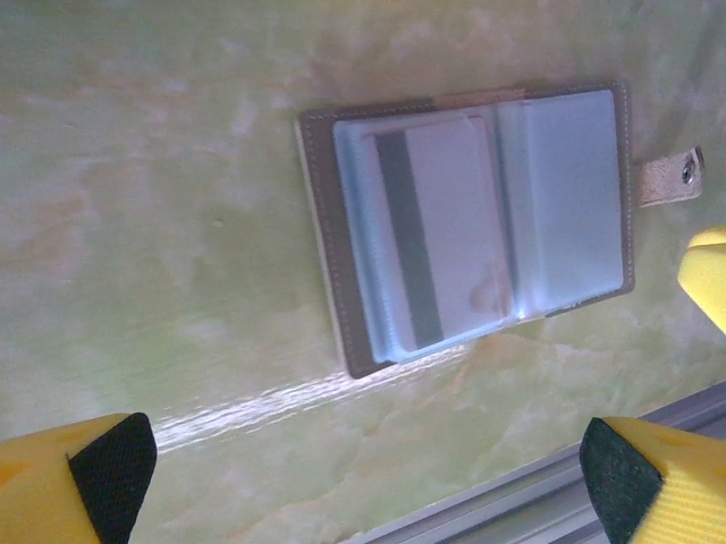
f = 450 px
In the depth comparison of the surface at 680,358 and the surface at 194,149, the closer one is the surface at 194,149.
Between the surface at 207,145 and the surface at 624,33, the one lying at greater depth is the surface at 624,33.
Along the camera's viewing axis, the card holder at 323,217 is 6.7 in out.
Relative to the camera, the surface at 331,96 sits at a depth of 6.7 in.
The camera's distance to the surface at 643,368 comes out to 9.5 in.
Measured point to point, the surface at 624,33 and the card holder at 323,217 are 6.7 in apart.
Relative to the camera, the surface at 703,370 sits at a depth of 10.1 in.
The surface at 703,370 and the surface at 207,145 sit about 11.5 in from each other.
